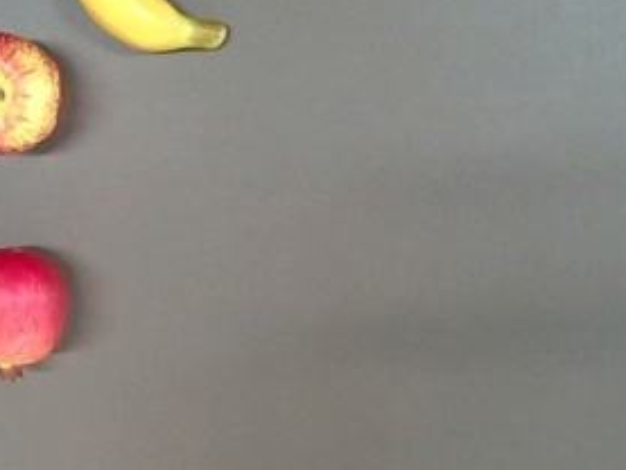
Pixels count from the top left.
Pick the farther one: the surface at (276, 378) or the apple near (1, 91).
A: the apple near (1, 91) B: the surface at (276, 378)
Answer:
B
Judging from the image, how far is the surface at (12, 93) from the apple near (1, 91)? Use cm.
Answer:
0.7 cm
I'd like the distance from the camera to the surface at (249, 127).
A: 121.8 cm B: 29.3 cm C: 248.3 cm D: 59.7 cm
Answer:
D
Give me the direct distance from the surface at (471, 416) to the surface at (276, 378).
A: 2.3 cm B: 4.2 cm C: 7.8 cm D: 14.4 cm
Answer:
D
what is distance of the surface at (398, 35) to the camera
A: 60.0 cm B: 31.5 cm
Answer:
A
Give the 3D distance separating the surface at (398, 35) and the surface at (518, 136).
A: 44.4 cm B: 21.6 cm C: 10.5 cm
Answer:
C
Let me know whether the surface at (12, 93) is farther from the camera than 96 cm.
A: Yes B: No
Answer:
B
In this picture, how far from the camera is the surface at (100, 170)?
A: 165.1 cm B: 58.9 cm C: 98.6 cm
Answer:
B
